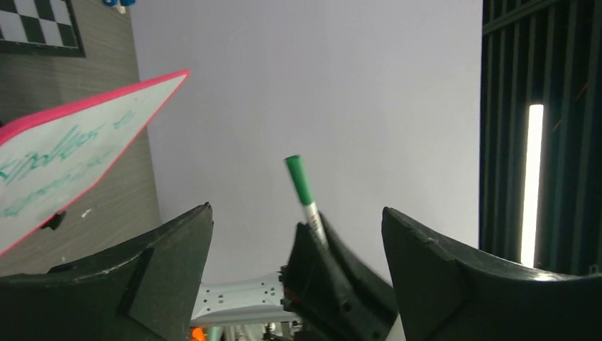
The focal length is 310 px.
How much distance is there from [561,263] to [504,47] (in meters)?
1.70

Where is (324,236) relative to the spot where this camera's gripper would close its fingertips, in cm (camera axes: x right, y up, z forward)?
(2.2, -3.4, 10.1)

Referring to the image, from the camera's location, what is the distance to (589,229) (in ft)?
6.15

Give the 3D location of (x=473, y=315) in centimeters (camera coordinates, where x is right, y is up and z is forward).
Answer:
(4.0, -3.3, 7.0)

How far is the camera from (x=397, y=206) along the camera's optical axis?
867 mm

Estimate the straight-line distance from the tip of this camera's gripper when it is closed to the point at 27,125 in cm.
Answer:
16.4

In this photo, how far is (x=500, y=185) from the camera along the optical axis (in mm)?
2630

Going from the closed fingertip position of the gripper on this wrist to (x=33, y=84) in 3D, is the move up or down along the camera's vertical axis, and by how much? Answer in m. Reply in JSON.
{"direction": "up", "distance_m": 0.149}

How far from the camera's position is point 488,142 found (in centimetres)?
274.6

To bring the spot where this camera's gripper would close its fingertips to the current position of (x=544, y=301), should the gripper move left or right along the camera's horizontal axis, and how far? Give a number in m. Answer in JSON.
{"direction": "right", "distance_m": 0.043}

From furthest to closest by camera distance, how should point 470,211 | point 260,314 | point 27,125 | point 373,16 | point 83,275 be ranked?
point 470,211
point 373,16
point 260,314
point 27,125
point 83,275

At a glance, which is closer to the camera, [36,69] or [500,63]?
[36,69]

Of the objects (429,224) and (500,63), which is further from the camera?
(500,63)

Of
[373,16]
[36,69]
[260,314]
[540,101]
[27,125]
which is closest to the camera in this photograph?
[27,125]

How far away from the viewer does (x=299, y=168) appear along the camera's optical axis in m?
0.21

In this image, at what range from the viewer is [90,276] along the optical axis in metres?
0.06

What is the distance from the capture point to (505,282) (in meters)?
0.06

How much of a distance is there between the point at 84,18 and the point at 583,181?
251.4 centimetres

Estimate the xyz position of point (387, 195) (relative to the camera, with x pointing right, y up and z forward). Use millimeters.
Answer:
(243, -63, 861)

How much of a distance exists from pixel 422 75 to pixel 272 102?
402mm

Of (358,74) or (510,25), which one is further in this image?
(510,25)

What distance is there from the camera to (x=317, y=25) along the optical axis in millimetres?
789

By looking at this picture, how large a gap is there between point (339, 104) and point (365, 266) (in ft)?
2.00

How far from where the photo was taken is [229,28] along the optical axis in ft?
2.59

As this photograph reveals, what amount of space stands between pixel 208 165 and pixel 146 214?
201 millimetres

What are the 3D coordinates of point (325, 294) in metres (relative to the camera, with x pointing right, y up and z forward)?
(0.021, -0.101, 0.254)

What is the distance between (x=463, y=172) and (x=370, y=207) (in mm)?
273
